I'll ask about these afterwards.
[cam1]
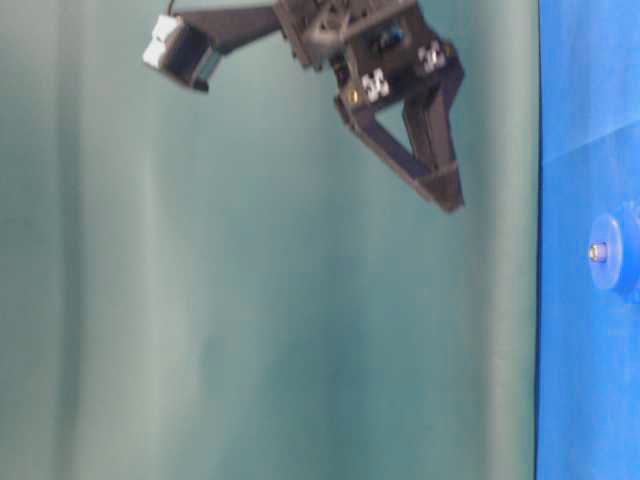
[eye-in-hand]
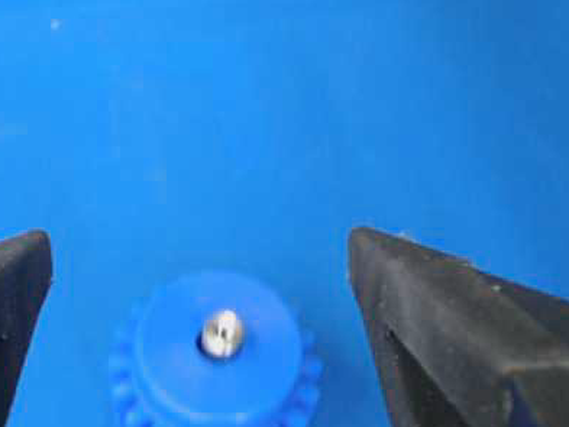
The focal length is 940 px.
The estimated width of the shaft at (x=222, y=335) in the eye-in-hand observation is 1.2 centimeters.
